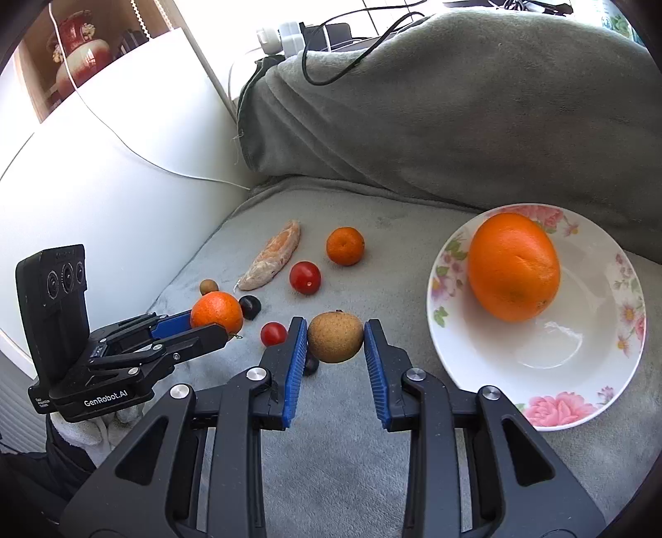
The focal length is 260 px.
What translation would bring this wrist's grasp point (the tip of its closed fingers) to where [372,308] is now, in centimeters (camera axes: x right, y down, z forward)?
(3.2, 0.2, 7.7)

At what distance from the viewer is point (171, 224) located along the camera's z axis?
0.368m

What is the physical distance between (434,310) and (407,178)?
17.5cm

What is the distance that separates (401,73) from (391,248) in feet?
0.531

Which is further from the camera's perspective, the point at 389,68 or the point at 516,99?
the point at 389,68

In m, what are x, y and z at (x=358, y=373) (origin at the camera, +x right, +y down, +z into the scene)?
(0.019, 0.081, 0.171)

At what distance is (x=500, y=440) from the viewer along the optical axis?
0.144 feet

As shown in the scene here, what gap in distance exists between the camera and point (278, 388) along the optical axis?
0.074 m

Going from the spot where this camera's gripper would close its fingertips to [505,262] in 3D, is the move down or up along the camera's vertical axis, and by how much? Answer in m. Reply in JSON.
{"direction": "up", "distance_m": 0.036}

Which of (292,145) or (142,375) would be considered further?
(292,145)

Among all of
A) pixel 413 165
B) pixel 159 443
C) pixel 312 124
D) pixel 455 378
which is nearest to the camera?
pixel 159 443

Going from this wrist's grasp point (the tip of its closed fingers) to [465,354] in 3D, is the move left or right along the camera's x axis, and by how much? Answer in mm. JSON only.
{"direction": "right", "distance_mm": 78}

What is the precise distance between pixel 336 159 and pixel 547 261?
27.7 cm

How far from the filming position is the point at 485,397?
0.202 ft

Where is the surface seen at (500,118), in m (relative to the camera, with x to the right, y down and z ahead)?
(0.126, -0.108, 0.138)

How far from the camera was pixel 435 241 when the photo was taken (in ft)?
0.741

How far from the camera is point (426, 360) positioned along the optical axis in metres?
0.158

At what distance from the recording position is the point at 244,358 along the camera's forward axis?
8.55 inches

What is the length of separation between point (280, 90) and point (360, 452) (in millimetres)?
377

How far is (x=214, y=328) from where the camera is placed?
14.4cm

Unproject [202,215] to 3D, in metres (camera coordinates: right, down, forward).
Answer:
(-0.234, -0.082, 0.409)

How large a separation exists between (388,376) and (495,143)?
0.633 ft

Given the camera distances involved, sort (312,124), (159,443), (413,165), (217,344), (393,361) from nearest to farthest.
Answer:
(159,443) → (393,361) → (217,344) → (413,165) → (312,124)

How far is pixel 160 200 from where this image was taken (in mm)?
343

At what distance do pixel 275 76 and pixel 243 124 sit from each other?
108mm

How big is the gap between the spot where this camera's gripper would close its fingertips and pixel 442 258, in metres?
0.099

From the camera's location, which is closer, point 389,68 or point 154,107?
point 389,68
